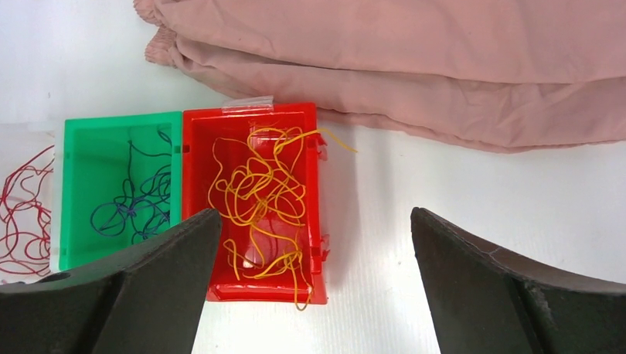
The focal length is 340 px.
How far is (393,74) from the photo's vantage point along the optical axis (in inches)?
13.10

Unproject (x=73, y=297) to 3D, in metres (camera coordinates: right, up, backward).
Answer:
(-0.044, -0.022, -0.061)

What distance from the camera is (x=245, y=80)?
33.8 cm

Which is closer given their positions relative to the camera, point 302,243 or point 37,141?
point 302,243

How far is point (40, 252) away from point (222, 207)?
0.817 ft

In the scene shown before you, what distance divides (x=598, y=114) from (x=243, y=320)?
1.288 ft

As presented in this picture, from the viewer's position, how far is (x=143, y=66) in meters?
0.39

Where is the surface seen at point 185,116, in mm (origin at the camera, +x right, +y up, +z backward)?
(-111, 53, -294)

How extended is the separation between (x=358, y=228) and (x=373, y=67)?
162 mm

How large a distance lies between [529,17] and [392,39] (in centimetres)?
12.8

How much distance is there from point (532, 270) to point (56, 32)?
545 mm

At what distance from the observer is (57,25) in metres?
0.42

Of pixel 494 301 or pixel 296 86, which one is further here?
pixel 296 86

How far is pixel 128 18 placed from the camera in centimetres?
40.2

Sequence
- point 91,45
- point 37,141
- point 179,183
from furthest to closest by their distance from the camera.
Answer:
point 91,45 > point 37,141 > point 179,183

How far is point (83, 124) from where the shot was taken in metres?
0.31

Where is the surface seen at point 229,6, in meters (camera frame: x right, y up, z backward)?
(-0.083, 0.171, -0.334)

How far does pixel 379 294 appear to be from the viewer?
1.088 feet

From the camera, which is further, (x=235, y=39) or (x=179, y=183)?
(x=235, y=39)

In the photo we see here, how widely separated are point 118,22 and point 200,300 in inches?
16.25

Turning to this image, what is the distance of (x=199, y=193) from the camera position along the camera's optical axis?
301 millimetres

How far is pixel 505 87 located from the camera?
1.030 ft

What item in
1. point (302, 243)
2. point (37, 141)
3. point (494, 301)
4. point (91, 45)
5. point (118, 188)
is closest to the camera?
point (494, 301)
